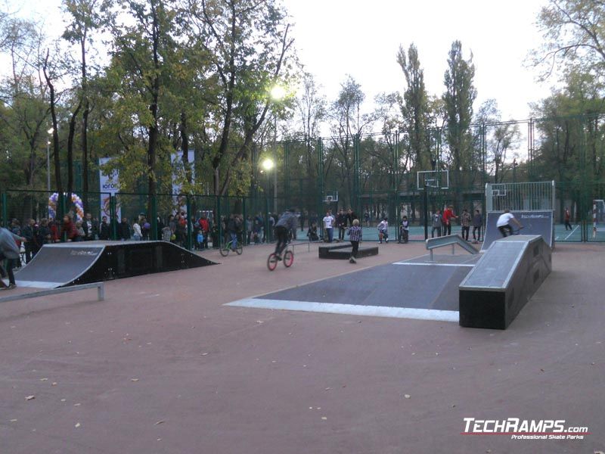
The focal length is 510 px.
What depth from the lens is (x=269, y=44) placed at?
78.4ft

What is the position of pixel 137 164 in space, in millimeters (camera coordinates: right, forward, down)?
(-6577, 20188, -2483)

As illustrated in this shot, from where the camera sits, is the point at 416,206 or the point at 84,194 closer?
the point at 84,194

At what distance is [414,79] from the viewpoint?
147ft

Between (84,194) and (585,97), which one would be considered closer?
(84,194)

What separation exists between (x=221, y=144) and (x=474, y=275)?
1847cm

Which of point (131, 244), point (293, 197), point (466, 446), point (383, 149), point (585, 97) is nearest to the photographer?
point (466, 446)

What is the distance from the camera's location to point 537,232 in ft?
65.0

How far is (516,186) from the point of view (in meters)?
22.5

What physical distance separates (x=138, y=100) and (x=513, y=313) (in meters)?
16.2

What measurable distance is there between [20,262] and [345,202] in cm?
2072

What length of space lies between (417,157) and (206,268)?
2444 centimetres

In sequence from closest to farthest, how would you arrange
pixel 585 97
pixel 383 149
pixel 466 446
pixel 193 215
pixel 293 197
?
pixel 466 446, pixel 193 215, pixel 293 197, pixel 585 97, pixel 383 149

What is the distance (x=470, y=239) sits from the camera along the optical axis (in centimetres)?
2662

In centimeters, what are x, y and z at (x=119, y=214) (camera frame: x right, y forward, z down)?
(-740, 2045, -50)

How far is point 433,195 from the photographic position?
29.5 metres

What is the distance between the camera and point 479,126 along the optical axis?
26594mm

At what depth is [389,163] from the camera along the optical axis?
38.2 m

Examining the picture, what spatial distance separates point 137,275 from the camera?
567 inches

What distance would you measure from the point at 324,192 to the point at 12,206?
17.2 meters

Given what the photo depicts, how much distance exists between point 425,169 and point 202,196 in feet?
66.7

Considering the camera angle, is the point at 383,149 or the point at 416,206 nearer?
the point at 416,206

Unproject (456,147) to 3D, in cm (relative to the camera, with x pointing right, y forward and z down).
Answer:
(925, 3048, -480)
